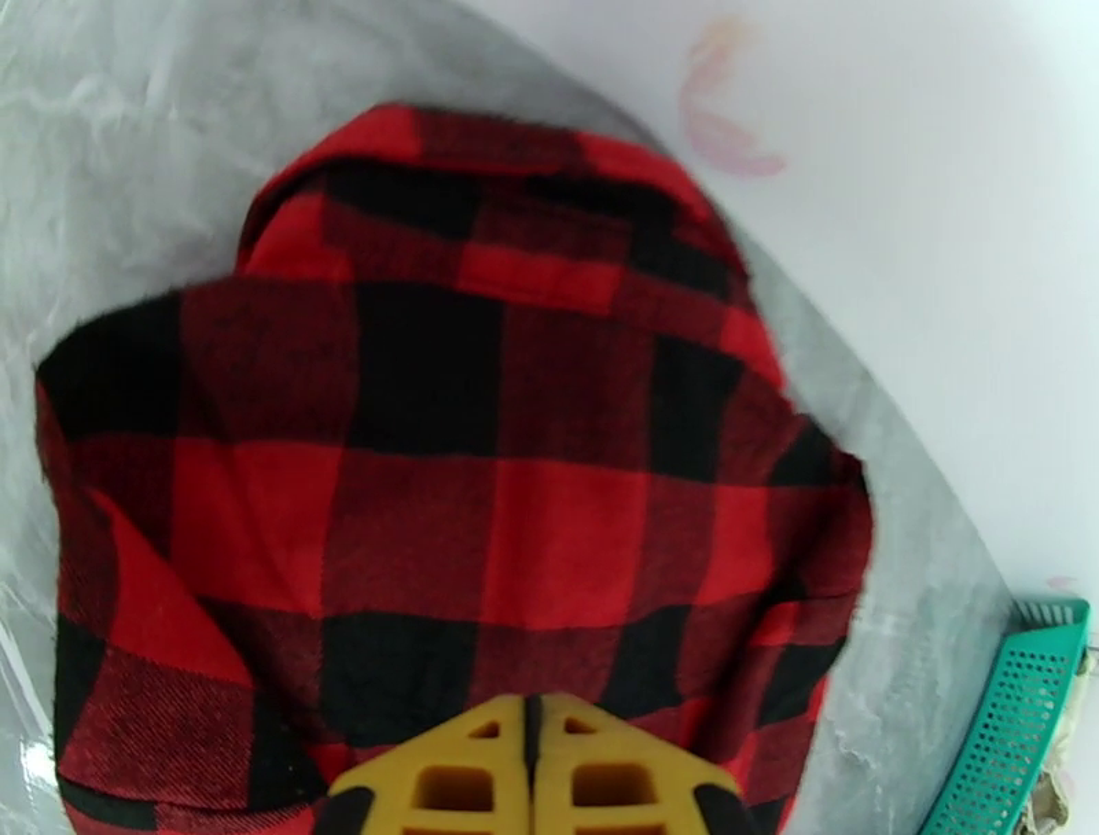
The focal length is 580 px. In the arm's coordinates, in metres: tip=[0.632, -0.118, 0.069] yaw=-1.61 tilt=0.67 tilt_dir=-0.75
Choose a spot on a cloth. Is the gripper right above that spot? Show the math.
Cloth: pixel (471, 448)
Spot straight below the gripper: (447, 630)
Error right in the picture ~ 0.006 m
Error up in the picture ~ 0.044 m
Picture right, in the arm's axes = (cos(yaw), sin(yaw)) = (cos(-1.61), sin(-1.61)) = (-0.039, -0.999)
Picture up, in the arm's axes = (-sin(yaw), cos(yaw)) = (0.999, -0.039)
Move = error right * picture right + error up * picture up = 0.006 * (-0.039, -0.999) + 0.044 * (0.999, -0.039) = (0.044, -0.008) m
Goal = tip + move = (0.632, -0.118) + (0.044, -0.008) = (0.676, -0.126) m
Distance to move = sqrt(0.044**2 + (-0.008)**2) = 0.045 m
Lined up (within 0.02 m)? 0.045 >= 0.02, so no
